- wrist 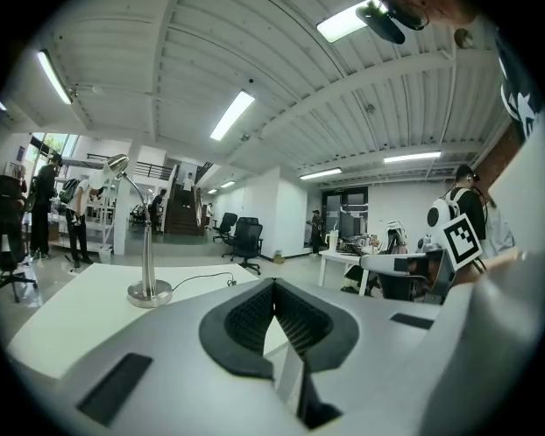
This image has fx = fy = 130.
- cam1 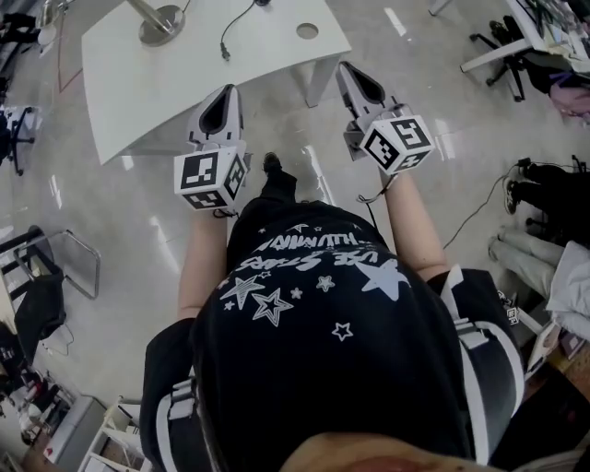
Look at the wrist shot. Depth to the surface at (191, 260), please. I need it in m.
about 2.73 meters

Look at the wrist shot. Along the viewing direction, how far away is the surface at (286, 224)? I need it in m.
about 3.93 meters

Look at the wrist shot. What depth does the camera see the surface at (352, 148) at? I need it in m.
about 2.53 meters

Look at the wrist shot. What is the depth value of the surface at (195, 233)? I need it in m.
about 4.81 meters

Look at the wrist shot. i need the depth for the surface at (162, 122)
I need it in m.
about 1.85 meters

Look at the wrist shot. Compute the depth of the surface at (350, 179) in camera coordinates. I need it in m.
about 4.19 meters

